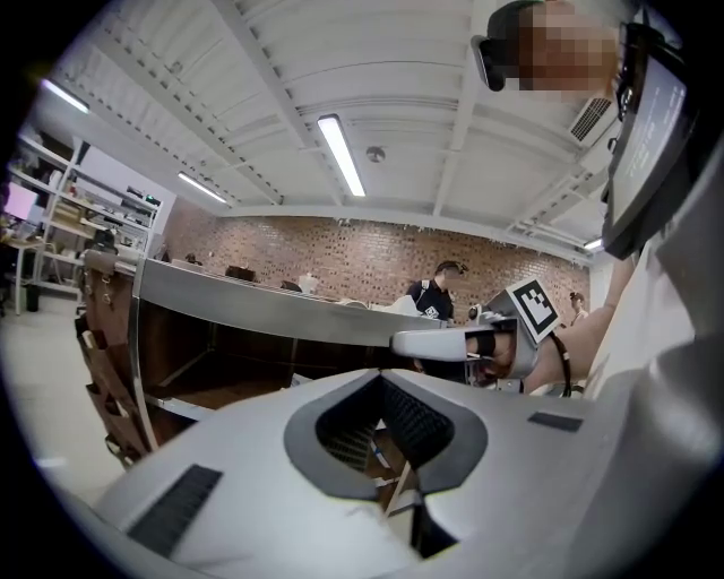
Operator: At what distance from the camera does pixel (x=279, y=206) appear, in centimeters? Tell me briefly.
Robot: Pixel (x=279, y=206) appears at a camera distance of 297.9 cm.
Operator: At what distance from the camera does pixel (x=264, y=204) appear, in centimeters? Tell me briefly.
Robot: Pixel (x=264, y=204) appears at a camera distance of 307.8 cm.
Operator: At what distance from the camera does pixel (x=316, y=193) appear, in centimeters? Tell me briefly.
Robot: Pixel (x=316, y=193) appears at a camera distance of 284.4 cm.
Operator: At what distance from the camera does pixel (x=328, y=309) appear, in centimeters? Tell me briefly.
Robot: Pixel (x=328, y=309) appears at a camera distance of 32.6 cm.
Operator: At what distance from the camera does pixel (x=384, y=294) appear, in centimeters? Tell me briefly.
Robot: Pixel (x=384, y=294) appears at a camera distance of 253.7 cm.
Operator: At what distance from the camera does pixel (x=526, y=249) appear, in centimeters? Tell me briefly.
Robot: Pixel (x=526, y=249) appears at a camera distance of 229.2 cm.
